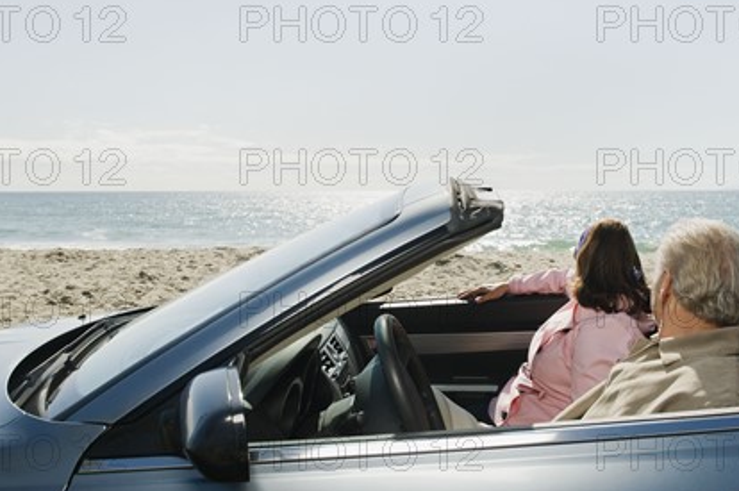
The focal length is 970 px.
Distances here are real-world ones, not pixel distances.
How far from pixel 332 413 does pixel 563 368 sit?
0.85m

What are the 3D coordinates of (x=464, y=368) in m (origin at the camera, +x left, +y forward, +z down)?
(-0.38, 3.90, 0.49)

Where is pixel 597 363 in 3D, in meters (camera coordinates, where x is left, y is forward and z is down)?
(-0.70, 2.98, 0.36)

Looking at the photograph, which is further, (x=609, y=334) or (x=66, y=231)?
(x=66, y=231)

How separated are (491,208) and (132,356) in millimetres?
862

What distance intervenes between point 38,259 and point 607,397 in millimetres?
14861

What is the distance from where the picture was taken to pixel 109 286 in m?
12.6

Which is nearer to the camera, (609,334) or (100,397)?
(100,397)

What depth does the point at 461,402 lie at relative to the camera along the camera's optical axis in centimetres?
382

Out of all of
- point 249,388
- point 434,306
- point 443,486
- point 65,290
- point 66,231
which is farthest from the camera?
point 66,231

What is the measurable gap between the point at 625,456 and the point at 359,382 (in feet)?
2.72

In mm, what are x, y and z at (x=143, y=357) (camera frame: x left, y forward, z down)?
(481, 2113, 240)

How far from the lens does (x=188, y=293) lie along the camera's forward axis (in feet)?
8.58

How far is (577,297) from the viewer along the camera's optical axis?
3172 millimetres

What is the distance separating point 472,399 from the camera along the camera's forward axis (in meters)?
3.81

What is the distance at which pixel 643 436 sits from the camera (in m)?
1.97

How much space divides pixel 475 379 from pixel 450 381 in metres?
0.10

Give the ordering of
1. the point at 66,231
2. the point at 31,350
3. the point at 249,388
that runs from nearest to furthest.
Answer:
1. the point at 249,388
2. the point at 31,350
3. the point at 66,231

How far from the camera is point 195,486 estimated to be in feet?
6.32

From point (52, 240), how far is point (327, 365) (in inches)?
1517

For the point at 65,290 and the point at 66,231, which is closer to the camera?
the point at 65,290

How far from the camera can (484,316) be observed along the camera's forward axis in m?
3.95

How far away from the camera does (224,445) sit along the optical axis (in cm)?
179
